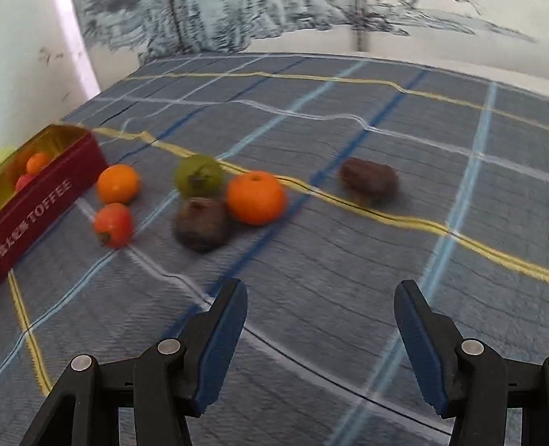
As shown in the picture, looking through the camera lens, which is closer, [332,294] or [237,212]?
[332,294]

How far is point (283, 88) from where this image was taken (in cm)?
38.8

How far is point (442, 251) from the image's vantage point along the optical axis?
0.164 meters

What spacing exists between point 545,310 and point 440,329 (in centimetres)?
10.5

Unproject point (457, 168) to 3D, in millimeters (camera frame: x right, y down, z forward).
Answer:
(143, -42, 214)

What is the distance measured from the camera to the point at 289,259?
0.183 m

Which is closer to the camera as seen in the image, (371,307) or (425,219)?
(371,307)

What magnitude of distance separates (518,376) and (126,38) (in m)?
1.118

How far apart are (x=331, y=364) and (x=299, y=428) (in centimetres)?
3.4

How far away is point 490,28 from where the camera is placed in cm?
41.0

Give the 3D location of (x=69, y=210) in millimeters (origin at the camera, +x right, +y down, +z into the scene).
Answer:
(-214, -9, 275)

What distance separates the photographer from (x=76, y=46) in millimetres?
901

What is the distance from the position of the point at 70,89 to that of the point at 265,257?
125.3 centimetres

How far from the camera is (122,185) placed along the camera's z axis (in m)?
0.246

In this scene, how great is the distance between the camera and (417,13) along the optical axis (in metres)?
0.477

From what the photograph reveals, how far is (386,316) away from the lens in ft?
0.476

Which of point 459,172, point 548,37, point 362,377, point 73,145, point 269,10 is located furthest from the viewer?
point 269,10
